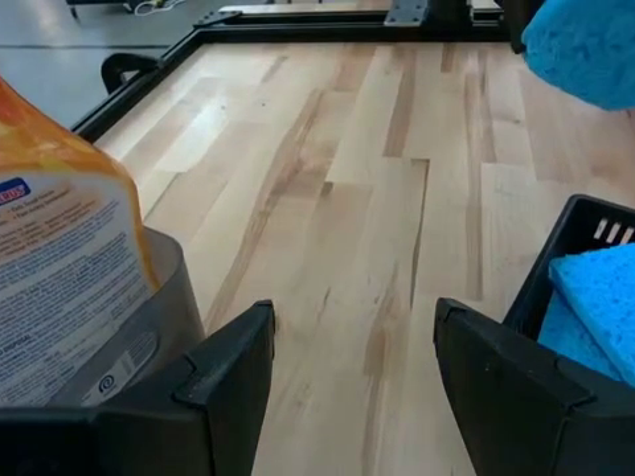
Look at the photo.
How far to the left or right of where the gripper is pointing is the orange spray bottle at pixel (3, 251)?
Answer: left 12.7 cm
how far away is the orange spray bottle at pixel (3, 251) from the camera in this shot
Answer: approximately 15.7 cm
